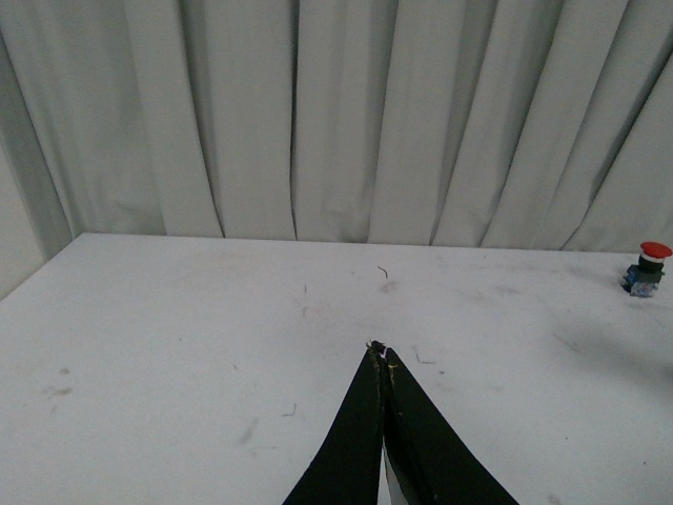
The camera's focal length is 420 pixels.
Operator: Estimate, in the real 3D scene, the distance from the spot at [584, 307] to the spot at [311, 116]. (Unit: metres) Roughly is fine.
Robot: 0.46 m
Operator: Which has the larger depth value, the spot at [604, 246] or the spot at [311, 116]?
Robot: the spot at [604, 246]
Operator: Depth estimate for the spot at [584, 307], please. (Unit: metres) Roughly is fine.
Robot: 0.58 m
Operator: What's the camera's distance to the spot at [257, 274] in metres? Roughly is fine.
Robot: 0.61 m
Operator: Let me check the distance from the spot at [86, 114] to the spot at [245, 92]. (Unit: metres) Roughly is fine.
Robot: 0.23 m
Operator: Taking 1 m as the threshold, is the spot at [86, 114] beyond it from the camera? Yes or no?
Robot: no
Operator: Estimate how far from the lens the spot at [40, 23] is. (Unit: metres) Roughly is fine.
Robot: 0.51 m
